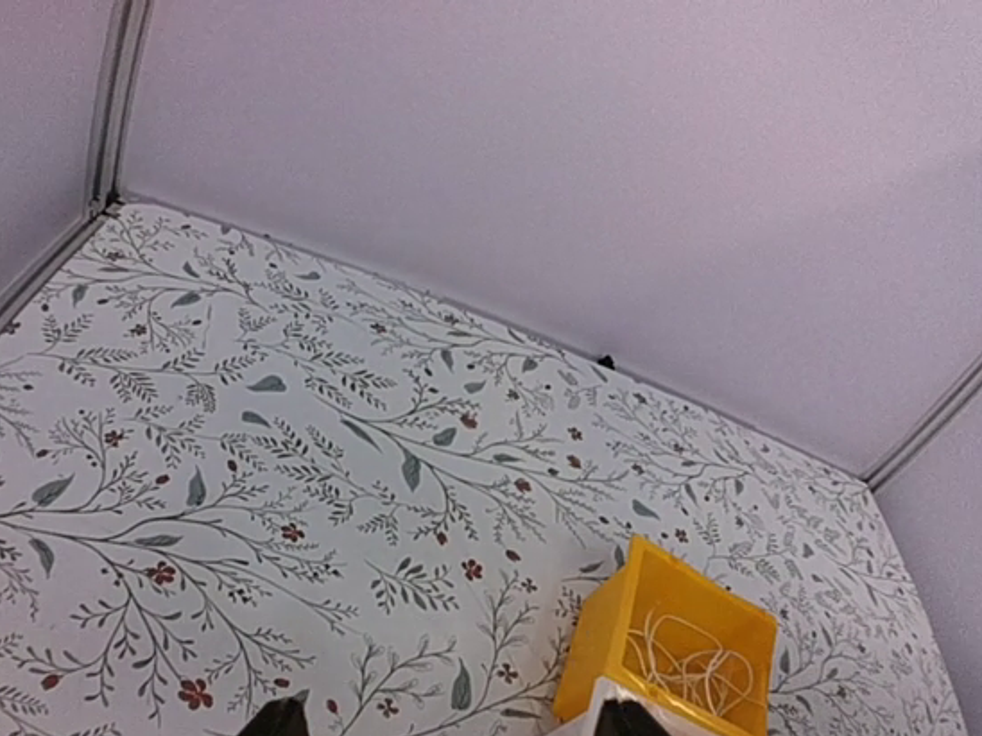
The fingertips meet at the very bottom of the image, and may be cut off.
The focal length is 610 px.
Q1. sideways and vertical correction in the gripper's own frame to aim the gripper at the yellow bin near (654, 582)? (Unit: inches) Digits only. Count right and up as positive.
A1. (5.5, -7.3)

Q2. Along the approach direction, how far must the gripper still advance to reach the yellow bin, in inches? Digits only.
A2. 9.8

